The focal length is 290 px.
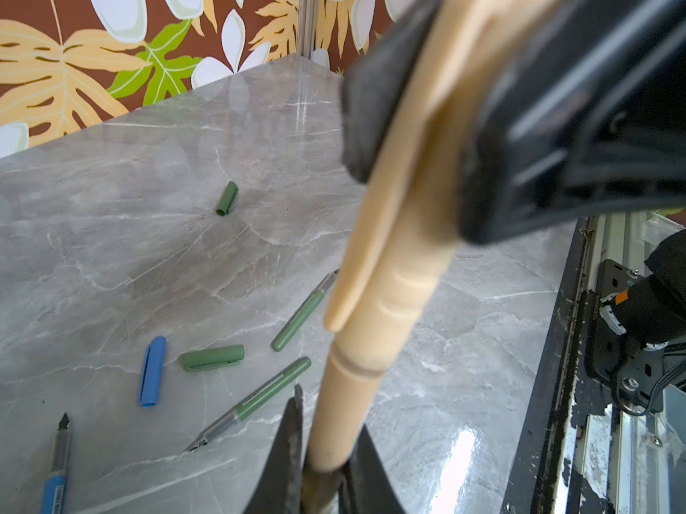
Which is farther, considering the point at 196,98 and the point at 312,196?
the point at 196,98

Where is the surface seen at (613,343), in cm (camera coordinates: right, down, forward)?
(31.8, 9.5, 37.1)

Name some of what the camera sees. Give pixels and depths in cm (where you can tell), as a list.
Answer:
- blue pen (58, 467): 20.6 cm
- blue cap (152, 372): 25.2 cm
- tan pen cap (390, 275)

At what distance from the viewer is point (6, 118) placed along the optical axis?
35.5cm

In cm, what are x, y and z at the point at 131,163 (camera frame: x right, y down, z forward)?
(-31.8, -13.2, 40.7)

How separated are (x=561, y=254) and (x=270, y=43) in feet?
2.326

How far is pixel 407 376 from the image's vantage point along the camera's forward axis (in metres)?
0.309

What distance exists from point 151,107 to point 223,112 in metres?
0.126

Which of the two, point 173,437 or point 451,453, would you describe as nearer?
point 173,437

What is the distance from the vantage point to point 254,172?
1.453 ft

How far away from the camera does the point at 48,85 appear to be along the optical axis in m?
0.375

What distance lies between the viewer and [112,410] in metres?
0.237

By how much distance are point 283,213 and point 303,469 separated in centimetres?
35.6

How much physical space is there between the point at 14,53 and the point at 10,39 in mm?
14

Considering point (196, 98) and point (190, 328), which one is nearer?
point (190, 328)

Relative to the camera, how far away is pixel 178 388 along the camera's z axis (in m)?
0.257

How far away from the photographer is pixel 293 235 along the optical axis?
385mm

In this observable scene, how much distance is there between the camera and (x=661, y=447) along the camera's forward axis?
0.316 m
